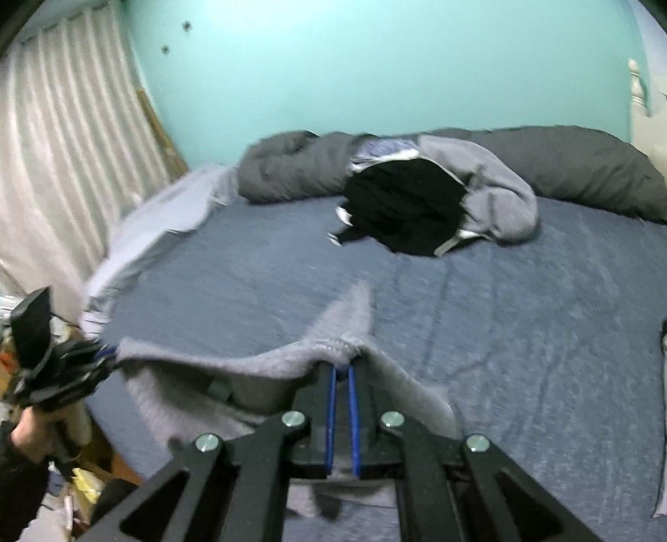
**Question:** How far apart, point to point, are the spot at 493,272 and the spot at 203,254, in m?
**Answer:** 0.960

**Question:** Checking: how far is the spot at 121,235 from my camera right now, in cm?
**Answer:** 120.1

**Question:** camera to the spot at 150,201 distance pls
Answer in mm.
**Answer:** 1404

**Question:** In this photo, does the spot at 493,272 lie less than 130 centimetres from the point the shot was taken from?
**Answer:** yes

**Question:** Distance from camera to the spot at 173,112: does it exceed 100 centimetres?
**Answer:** yes

